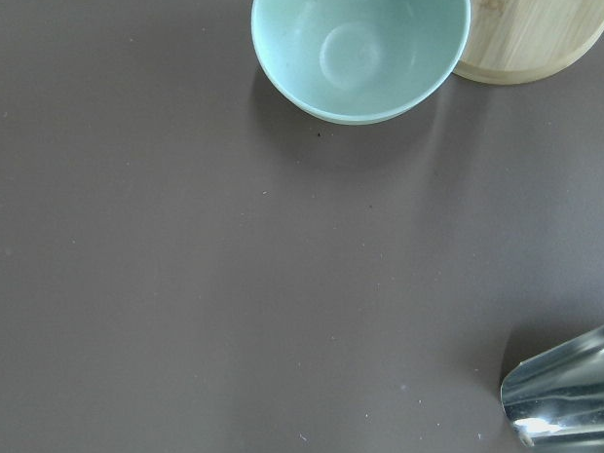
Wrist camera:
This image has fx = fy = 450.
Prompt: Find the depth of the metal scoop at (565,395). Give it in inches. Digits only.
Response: 11.2

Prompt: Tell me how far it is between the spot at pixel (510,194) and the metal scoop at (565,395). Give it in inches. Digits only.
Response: 5.3

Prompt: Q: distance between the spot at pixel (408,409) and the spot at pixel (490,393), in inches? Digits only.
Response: 2.2

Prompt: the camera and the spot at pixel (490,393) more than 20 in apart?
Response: no

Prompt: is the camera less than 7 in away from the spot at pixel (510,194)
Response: no

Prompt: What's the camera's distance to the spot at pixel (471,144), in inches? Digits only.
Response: 12.6

